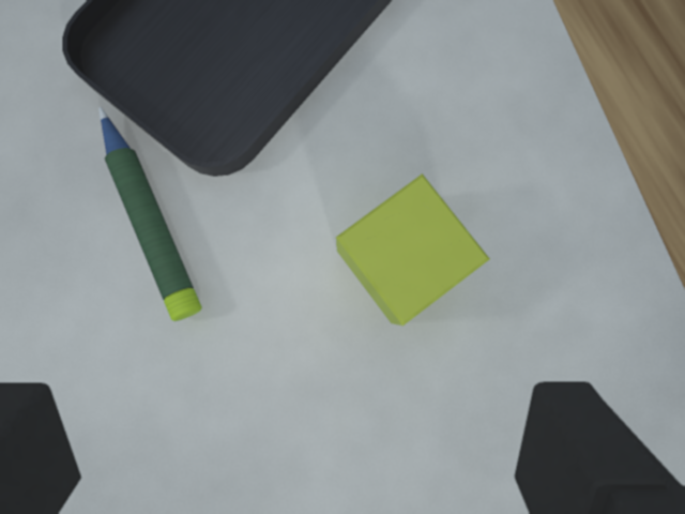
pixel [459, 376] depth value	211 mm.
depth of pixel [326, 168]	224 mm.
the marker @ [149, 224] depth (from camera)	205 mm.
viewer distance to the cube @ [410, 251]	173 mm.
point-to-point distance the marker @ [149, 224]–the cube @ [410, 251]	125 mm.
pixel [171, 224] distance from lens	220 mm.
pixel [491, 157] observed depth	225 mm.
